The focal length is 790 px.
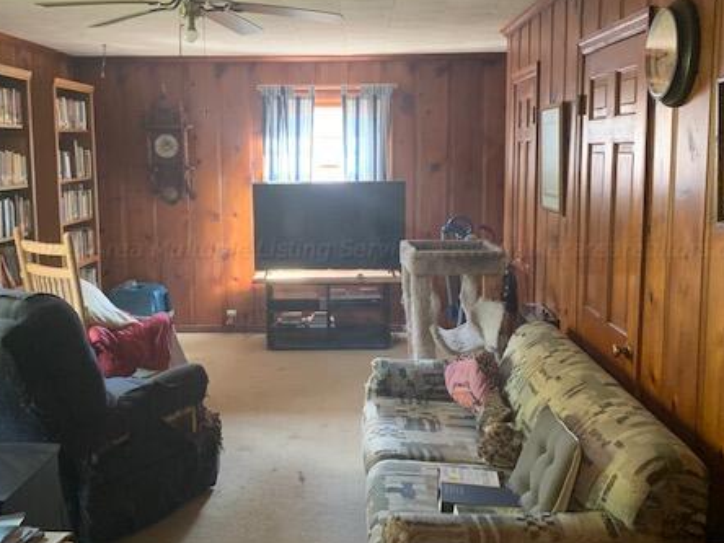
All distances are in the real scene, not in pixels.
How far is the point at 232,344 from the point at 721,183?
4724 millimetres

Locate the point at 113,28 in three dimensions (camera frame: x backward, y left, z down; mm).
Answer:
(-4699, 1499, -1465)

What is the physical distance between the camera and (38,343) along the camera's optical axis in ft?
8.73

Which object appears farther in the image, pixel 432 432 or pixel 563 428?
pixel 432 432

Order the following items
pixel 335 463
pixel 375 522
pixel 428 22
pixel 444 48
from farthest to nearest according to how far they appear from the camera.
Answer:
pixel 444 48 → pixel 428 22 → pixel 335 463 → pixel 375 522

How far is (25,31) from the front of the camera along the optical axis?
191 inches

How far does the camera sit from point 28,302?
2.69 metres

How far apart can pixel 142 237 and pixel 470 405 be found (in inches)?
154

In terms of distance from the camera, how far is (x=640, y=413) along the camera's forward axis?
90.5 inches

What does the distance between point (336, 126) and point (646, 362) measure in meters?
4.18

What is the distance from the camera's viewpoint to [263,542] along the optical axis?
10.3 feet

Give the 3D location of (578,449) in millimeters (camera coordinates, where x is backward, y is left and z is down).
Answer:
(-2245, -602, 496)

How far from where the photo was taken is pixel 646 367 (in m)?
2.62

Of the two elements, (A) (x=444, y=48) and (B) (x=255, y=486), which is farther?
(A) (x=444, y=48)

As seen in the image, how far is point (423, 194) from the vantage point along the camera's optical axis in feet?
20.9

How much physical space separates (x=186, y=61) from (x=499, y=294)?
3.32 m

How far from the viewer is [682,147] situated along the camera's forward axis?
2308mm

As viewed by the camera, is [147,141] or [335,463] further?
[147,141]

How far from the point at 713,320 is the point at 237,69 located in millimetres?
4869

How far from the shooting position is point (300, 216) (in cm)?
616

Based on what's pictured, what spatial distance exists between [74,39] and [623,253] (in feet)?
13.3

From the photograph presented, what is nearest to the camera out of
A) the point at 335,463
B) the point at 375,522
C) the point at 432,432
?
the point at 375,522

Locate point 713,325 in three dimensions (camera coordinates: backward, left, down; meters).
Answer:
(-2.13, -0.93, 0.14)
